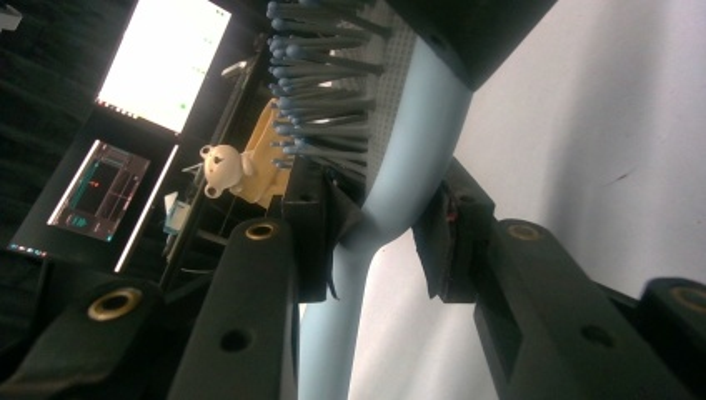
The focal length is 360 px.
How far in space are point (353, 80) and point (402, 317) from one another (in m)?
0.117

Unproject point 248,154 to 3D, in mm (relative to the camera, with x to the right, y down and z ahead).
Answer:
(-67, -30, 234)

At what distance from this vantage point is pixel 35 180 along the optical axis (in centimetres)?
155.3

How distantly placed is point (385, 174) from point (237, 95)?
1.352 m

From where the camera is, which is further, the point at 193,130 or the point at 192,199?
the point at 193,130

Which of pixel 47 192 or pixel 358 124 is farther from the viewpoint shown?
pixel 47 192

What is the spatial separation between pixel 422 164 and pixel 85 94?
6.522ft

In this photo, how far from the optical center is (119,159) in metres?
1.456

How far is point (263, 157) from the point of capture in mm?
234

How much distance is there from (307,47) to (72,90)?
1.979 m

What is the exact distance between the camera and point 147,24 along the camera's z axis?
150.2 centimetres

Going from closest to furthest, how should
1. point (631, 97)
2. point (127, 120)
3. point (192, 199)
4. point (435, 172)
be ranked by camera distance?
1. point (435, 172)
2. point (631, 97)
3. point (192, 199)
4. point (127, 120)

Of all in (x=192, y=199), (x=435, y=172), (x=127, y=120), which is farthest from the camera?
(x=127, y=120)

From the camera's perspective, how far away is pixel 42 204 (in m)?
1.323

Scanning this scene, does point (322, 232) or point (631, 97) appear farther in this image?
point (631, 97)

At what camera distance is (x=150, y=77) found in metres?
1.508

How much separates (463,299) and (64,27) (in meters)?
2.091

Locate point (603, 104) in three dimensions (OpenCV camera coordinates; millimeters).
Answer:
(84, -32, 119)

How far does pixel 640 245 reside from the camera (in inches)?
3.69

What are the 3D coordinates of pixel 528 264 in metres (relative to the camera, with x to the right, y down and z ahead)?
(0.032, 0.012, 0.066)

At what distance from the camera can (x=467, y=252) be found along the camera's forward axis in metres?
0.079

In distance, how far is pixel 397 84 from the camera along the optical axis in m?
0.075

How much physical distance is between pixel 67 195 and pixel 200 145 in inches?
20.81
